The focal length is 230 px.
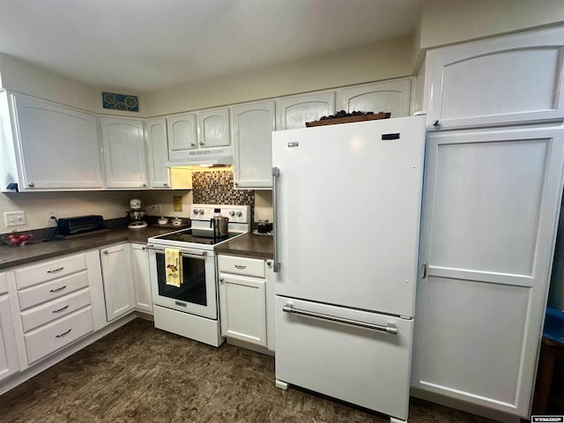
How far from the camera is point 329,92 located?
182 centimetres

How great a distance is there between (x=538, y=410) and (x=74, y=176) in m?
3.73

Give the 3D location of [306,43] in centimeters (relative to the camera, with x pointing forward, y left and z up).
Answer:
(167, -17, 120)

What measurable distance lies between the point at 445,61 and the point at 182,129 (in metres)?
2.17

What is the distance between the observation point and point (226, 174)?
100.0 inches

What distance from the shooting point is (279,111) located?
6.51 ft

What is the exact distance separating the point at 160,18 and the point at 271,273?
175 centimetres

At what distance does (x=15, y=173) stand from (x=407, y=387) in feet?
10.2

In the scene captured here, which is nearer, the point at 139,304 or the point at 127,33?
the point at 127,33

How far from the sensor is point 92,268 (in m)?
2.02

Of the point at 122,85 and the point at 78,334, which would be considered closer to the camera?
the point at 78,334

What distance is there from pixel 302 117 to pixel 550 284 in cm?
189

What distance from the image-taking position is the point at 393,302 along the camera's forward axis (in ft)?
4.17

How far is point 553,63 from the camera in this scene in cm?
111

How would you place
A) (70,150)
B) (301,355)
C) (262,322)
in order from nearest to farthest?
1. (301,355)
2. (262,322)
3. (70,150)

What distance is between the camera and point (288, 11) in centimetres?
135

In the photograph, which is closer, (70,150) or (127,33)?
(127,33)

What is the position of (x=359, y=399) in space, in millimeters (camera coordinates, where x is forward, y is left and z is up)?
(1398, -466, -1124)

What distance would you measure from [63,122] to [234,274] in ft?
6.66

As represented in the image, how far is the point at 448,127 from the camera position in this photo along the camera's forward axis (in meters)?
1.27

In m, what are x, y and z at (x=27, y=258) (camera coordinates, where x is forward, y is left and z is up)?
(1.61, 1.74, -0.32)

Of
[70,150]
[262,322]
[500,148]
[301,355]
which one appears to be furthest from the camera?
[70,150]

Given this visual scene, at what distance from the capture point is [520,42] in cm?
114
